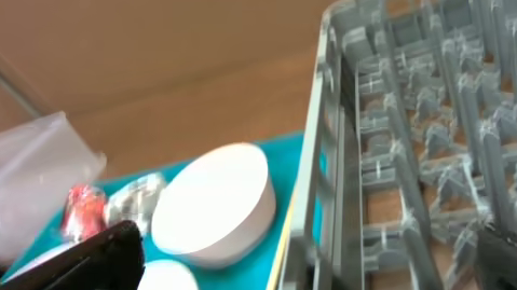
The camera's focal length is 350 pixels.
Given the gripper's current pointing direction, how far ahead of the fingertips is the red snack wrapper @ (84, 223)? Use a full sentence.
Projected onto the approach axis, the distance from the fingertips to the red snack wrapper @ (84, 223) comes to 10.3 in.
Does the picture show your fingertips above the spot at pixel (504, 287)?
Yes.
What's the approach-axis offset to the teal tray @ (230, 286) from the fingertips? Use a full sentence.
The teal tray @ (230, 286) lies ahead of the gripper tips, along the gripper axis, by 5.2 in.
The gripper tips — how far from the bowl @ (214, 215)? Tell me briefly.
Distance from the fingertips to the bowl @ (214, 215): 9.0 in.
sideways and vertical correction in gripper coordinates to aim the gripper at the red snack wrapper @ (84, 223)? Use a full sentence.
The sideways and vertical offset from the gripper's axis to the red snack wrapper @ (84, 223) is 11.0 in left and 9.2 in down.
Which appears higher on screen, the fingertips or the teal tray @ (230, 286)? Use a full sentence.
In the image, the fingertips appear higher than the teal tray @ (230, 286).
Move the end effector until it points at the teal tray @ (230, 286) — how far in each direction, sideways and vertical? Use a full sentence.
Lining up the fingers on the teal tray @ (230, 286) means moving them 2.6 in left and 7.2 in down.
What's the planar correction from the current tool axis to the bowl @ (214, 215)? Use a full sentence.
The alignment correction needed for the bowl @ (214, 215) in the gripper's own frame is 3.2 in left and 5.3 in down.
